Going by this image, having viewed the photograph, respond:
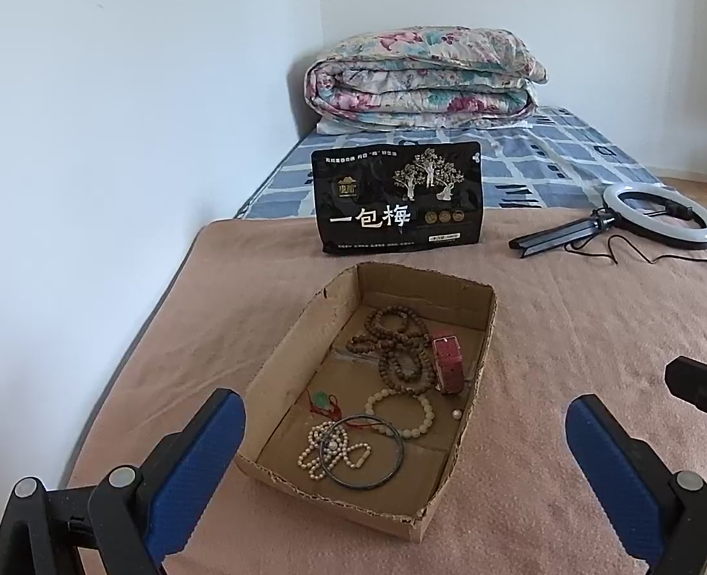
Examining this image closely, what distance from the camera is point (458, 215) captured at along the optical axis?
1.754 feet

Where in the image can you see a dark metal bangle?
(362,453)

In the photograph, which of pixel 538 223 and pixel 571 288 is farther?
pixel 538 223

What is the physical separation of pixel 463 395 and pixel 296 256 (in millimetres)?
336

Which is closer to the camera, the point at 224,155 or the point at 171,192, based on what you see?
the point at 171,192

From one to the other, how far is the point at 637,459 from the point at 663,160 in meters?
2.115

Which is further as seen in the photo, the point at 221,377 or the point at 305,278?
the point at 305,278

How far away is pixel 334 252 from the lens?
57.4 centimetres

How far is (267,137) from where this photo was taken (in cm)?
95.1

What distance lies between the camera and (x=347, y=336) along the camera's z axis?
431 mm

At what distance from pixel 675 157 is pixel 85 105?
88.24 inches

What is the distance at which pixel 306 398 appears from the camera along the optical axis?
1.224 ft

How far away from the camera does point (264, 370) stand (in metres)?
0.333

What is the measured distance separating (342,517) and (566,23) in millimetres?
1800

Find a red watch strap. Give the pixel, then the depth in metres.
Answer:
(449,370), 0.320 metres

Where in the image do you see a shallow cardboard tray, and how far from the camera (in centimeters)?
[298, 328], 37.7 centimeters

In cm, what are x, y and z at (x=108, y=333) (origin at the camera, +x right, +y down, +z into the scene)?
(-31.9, 5.9, 43.8)

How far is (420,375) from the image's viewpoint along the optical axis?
378 millimetres

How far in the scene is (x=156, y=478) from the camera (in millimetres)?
71

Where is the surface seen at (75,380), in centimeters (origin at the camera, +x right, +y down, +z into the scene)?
(-33.1, 10.7, 37.1)

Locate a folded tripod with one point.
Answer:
[656, 219]

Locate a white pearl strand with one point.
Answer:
[330, 453]

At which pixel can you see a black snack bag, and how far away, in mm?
[401,203], 535 mm
